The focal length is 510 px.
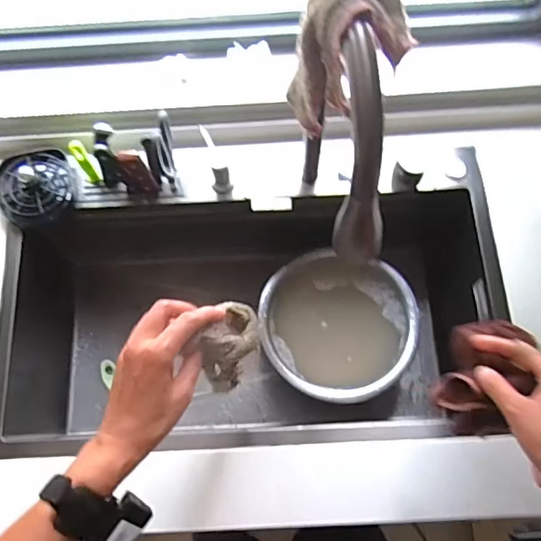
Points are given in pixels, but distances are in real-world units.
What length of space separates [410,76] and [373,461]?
714 millimetres

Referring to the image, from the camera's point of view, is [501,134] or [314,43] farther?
[501,134]

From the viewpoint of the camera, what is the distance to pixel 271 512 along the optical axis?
2.156 feet

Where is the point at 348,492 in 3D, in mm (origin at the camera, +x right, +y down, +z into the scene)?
(104, 297, 666)

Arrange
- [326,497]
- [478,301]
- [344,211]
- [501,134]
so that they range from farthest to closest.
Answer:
[501,134], [478,301], [326,497], [344,211]

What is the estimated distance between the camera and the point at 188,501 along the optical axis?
2.090ft

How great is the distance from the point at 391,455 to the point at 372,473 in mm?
35

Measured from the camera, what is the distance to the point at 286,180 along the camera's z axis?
2.687 ft

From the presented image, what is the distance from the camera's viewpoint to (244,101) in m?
0.820

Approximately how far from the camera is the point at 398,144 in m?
0.915

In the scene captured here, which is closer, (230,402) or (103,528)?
(103,528)

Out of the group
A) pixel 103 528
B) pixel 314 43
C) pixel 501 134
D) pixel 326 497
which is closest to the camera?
pixel 103 528

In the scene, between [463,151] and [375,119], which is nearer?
[375,119]

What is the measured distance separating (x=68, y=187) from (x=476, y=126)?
2.264ft

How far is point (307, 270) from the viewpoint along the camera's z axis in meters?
0.915

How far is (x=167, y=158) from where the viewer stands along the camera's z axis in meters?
0.784

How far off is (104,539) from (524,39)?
35.99 inches

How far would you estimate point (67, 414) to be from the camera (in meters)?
0.896

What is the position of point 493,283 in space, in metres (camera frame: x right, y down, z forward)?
(0.328, 0.020, 0.761)

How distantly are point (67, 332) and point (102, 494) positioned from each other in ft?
2.033

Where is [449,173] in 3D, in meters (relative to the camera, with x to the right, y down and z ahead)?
(0.289, -0.155, 0.840)

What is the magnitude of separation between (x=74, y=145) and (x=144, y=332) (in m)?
0.394

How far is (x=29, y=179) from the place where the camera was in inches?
30.44
